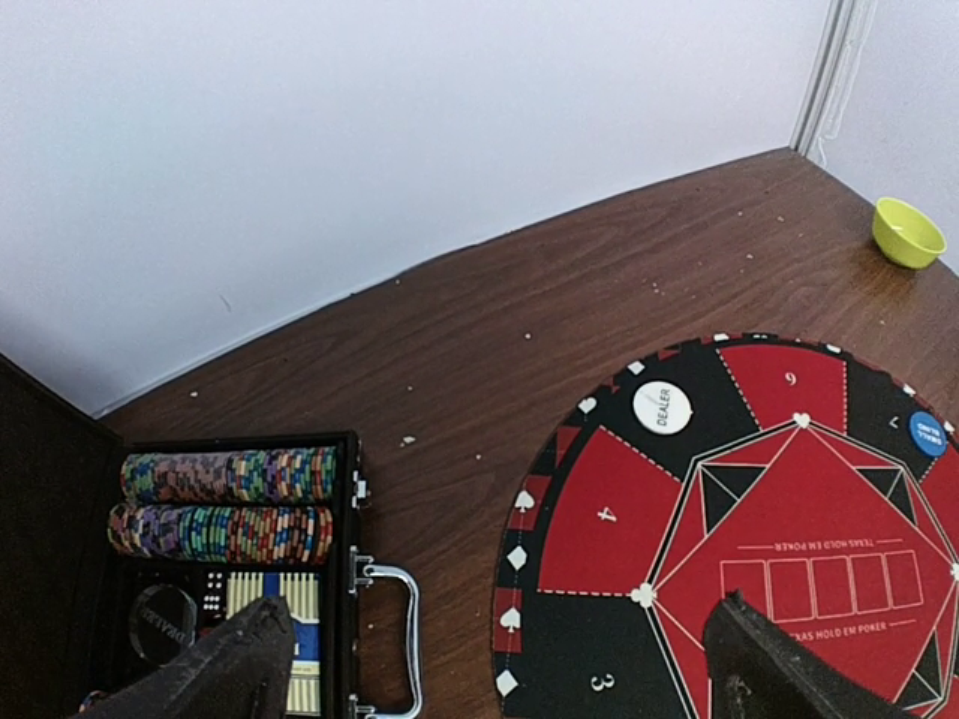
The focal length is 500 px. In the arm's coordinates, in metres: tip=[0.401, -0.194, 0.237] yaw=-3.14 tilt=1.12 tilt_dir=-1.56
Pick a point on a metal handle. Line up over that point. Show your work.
Metal handle: pixel (370, 569)
Where the gripper would land: (510, 690)
Offset right in the picture: about -0.088 m
Offset up in the picture: about 0.071 m
Picture right, in the arm's axes = (cos(yaw), sin(yaw)) = (cos(-3.14), sin(-3.14)) = (-1.000, -0.002)
Picture up, in the arm's axes = (-sin(yaw), cos(yaw)) = (0.002, -1.000)
Move = offset right * picture right + offset up * picture up = -0.088 * (-1.000, -0.002) + 0.071 * (0.002, -1.000) = (0.088, -0.071) m
Goal = tip + move = (0.401, -0.194) + (0.088, -0.071) = (0.489, -0.265) m
Length of the move = sqrt(0.088^2 + (-0.071)^2) = 0.113 m
Lined up to begin with (within 0.02 m)? 0.113 >= 0.02, so no
